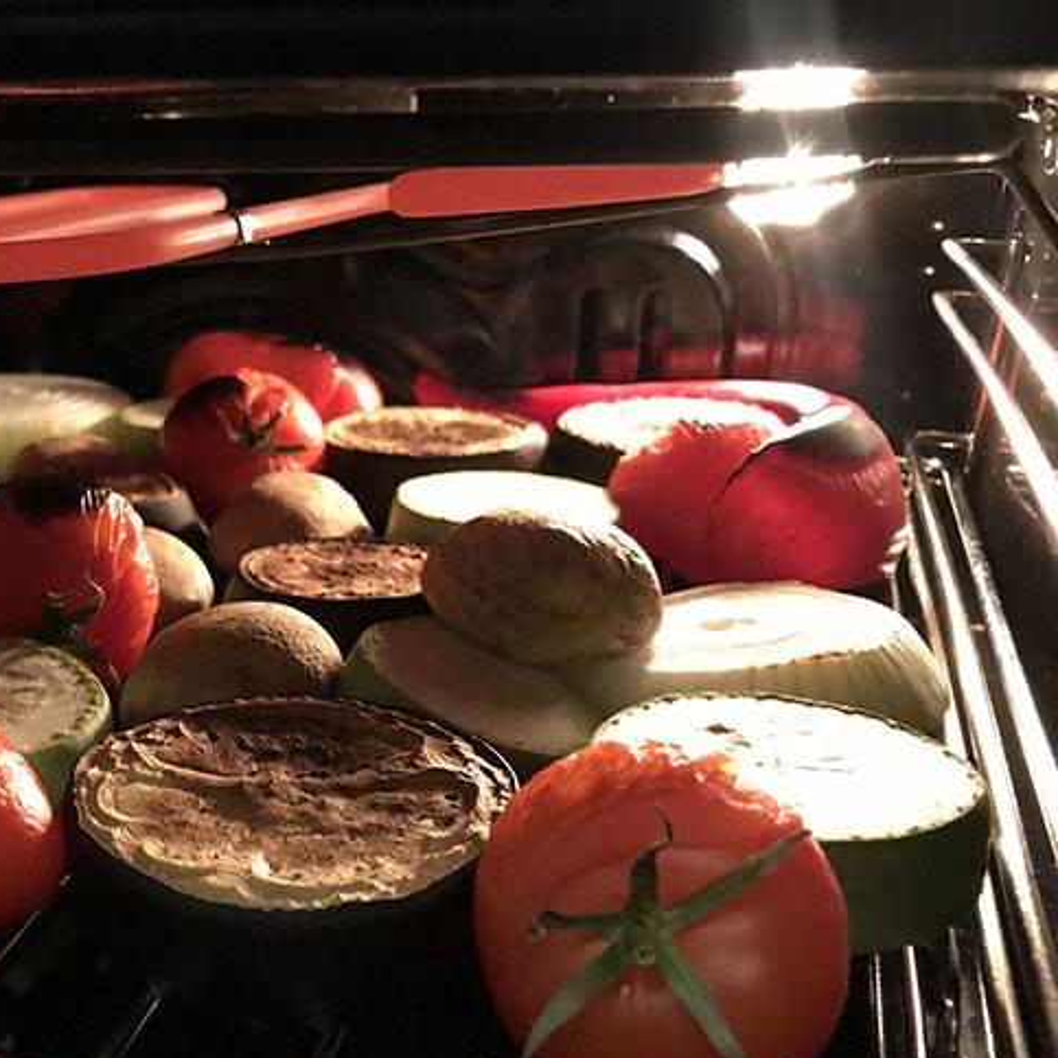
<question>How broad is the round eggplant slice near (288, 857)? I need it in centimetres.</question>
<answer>6.7</answer>
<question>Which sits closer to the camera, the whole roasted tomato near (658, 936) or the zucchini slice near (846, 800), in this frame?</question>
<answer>whole roasted tomato</answer>
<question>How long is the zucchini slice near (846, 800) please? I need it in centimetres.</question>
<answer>6.5</answer>
